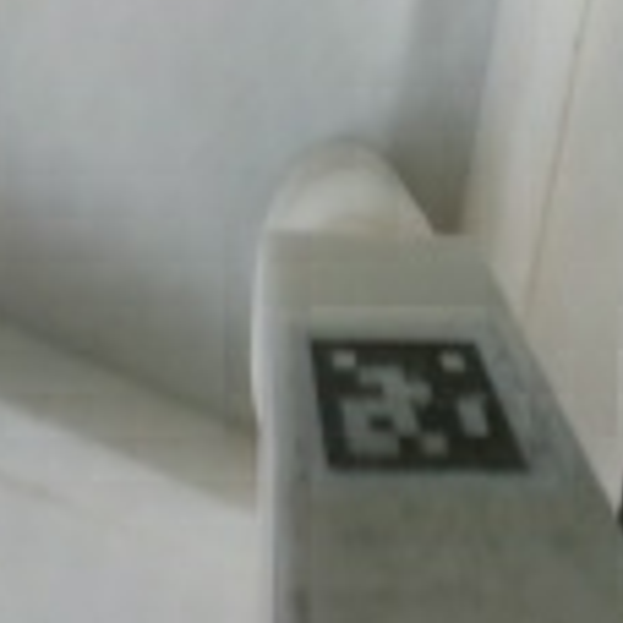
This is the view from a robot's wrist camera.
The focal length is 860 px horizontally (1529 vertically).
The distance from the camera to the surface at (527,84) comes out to 13 cm.
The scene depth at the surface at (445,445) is 8 cm.
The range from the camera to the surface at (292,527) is 7 cm.
